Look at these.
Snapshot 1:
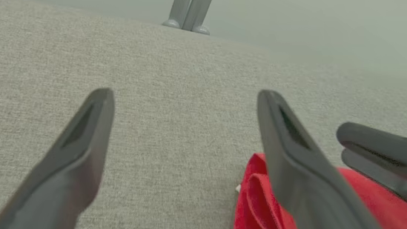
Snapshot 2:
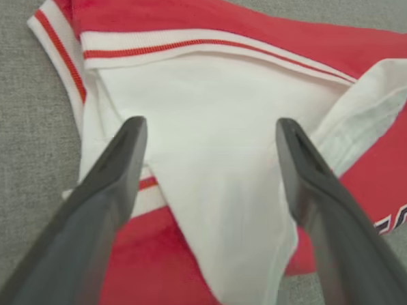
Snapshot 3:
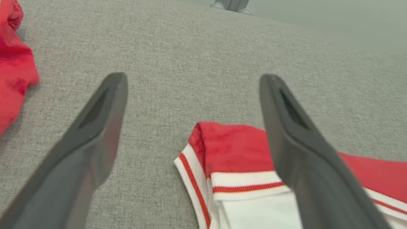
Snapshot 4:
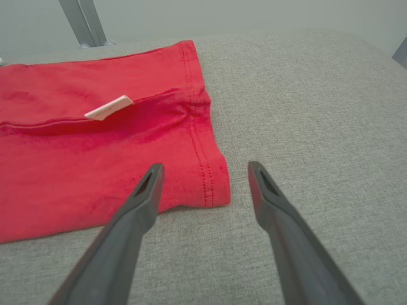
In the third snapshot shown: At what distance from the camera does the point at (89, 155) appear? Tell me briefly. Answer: Looks like 7.6 cm.
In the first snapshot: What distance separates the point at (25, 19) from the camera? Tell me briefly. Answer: Close to 33.4 cm.
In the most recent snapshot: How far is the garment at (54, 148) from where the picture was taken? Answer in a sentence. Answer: That's 16.6 cm.
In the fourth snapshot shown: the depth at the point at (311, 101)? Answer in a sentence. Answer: The camera is 21.8 cm from the point at (311, 101).
